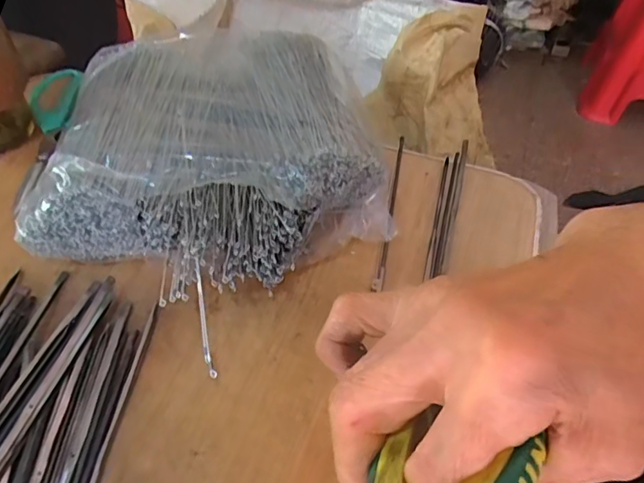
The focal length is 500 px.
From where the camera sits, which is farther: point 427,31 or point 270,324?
point 427,31

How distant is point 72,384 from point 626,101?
1.666 metres

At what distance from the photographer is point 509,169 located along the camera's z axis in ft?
4.785

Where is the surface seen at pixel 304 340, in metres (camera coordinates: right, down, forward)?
(-0.010, 0.058, 0.295)

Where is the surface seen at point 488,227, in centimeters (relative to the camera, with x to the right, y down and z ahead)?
(11.7, -1.0, 35.3)

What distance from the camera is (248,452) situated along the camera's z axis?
0.828ft

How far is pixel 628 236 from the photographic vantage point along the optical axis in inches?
7.21

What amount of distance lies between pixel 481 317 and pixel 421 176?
25.1cm

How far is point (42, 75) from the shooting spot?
1.529ft

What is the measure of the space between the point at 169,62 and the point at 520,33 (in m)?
1.719

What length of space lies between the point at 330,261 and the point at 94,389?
0.158 m

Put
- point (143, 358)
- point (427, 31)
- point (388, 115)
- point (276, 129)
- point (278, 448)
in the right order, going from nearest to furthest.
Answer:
point (278, 448)
point (143, 358)
point (276, 129)
point (427, 31)
point (388, 115)

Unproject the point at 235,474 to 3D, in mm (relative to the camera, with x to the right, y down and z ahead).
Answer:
(-42, 114, 245)

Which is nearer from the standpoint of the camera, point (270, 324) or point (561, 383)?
point (561, 383)

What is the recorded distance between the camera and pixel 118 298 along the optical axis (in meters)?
0.309

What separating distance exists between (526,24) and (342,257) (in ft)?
5.799

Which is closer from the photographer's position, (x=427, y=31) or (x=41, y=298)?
(x=41, y=298)

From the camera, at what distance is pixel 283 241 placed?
11.72 inches

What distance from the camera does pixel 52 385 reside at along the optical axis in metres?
0.260

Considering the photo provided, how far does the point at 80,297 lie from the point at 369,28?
36.6 cm

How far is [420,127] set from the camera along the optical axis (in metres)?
0.442

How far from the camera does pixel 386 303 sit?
204 millimetres

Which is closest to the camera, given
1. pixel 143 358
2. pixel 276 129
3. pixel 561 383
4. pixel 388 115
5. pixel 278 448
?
pixel 561 383
